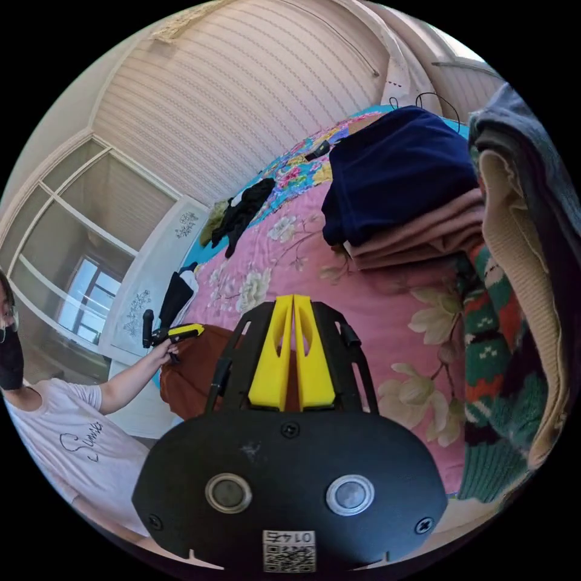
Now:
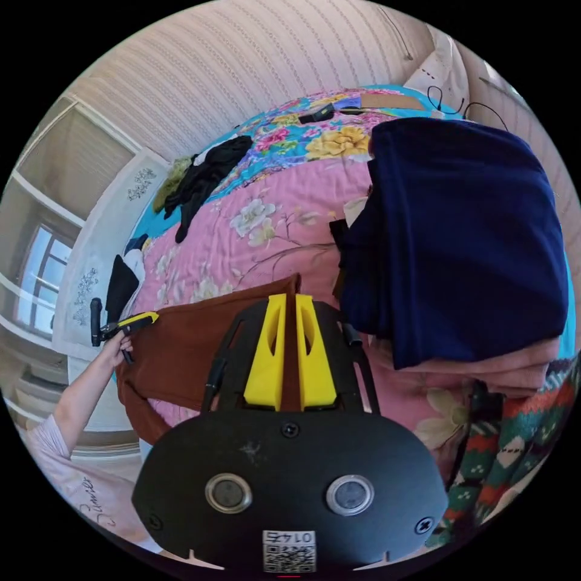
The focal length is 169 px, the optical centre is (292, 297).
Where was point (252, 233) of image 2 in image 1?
[282, 235]
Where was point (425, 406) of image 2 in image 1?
[411, 299]
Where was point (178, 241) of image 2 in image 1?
[227, 257]
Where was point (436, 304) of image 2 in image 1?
[361, 208]
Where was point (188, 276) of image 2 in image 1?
[237, 274]
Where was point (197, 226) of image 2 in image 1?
[242, 244]
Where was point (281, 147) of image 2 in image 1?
[296, 181]
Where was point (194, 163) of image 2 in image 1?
[231, 205]
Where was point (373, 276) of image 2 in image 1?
[334, 213]
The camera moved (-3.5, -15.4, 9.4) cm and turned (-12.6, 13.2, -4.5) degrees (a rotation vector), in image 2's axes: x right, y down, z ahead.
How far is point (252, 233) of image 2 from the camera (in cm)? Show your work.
Match in image 1: (282, 235)
Lens distortion: small
Corrected for the turn = (282, 235) rotated by (12.6, -13.2, 4.5) degrees = (245, 182)
Parallax in y = 182 - 233 = -51 px
Pixels from centre = 182 - 297 = -115 px
Depth = (focal length * move down - pixels from centre * move ahead) / parallax = (169 * (-15.4) - (-115) * 9.4) / (-51) = (-2602.6 - (-1081)) / (-51) = -1521.6 / (-51) = 29.8 cm
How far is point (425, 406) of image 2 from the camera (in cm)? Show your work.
Match in image 1: (411, 299)
Lens distortion: too large to triangulate
Estimated depth ≈ 12.9 cm
